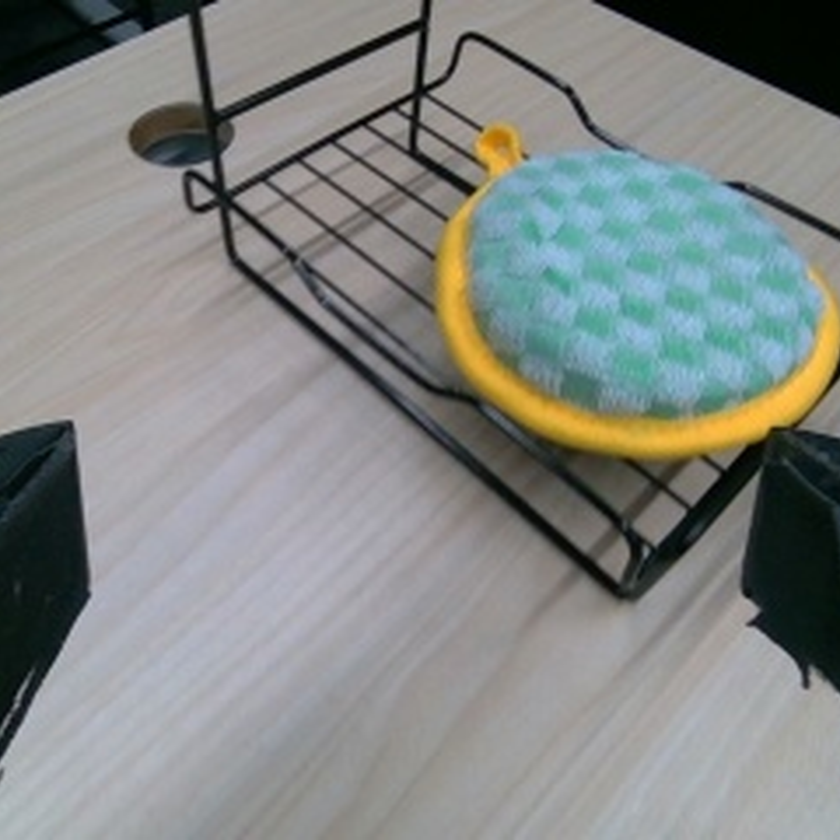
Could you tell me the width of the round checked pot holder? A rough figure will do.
12 centimeters.

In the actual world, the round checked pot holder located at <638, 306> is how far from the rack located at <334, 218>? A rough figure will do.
15 centimeters.

